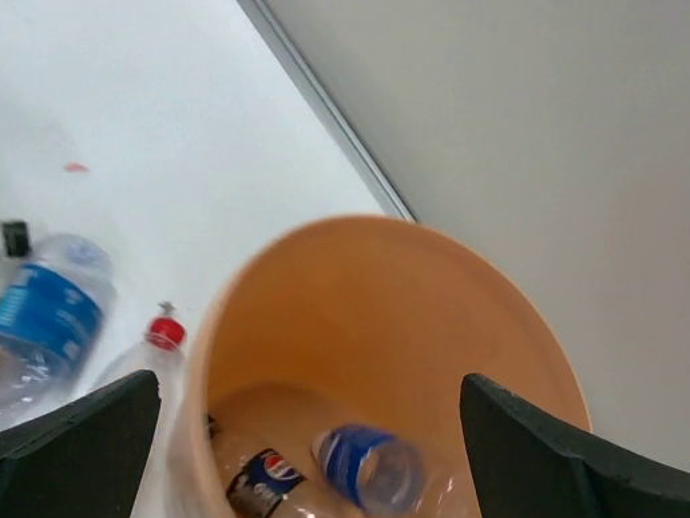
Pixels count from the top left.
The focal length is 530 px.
In image coordinates, must the blue label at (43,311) move up or down to reach the bottle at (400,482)? Answer: Down
Going by the photo, to move the bottle to where the blue label is, would you go right or left? Answer: Left
Can you confirm whether the blue label is narrower than 3 centimetres? Answer: Nope
